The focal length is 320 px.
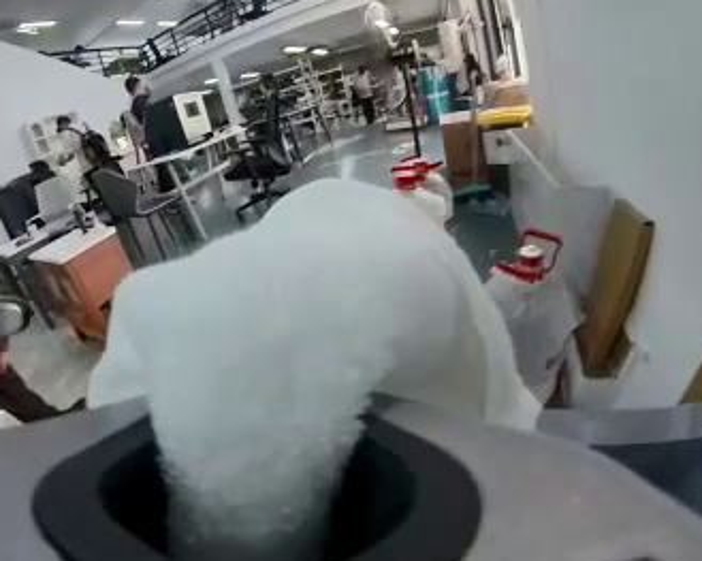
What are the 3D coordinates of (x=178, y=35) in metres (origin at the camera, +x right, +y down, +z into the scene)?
(-3.777, -5.767, 5.396)

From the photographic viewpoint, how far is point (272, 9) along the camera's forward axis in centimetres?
499.5

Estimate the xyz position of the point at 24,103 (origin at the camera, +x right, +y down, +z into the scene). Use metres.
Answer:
(-4.818, -2.581, 2.724)

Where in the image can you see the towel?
(299, 329)

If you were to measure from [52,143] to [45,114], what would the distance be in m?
0.528

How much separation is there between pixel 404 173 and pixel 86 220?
6.591ft

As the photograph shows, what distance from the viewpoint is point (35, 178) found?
7.858 ft

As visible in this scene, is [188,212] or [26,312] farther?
[188,212]

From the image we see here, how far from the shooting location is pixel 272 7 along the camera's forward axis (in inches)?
199.23

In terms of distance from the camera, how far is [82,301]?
156.0cm

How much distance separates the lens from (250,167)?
248.4 centimetres

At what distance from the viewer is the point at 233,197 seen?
336.2cm

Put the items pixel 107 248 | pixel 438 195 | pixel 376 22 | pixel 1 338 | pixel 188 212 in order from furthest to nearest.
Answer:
pixel 188 212 > pixel 376 22 > pixel 107 248 > pixel 438 195 > pixel 1 338

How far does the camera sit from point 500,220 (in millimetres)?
1967

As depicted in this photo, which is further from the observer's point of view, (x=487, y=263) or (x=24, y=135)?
(x=24, y=135)

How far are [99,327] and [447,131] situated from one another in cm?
292.4

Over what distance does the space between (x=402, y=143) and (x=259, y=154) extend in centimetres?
227.7

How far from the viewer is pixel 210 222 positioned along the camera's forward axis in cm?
285.2
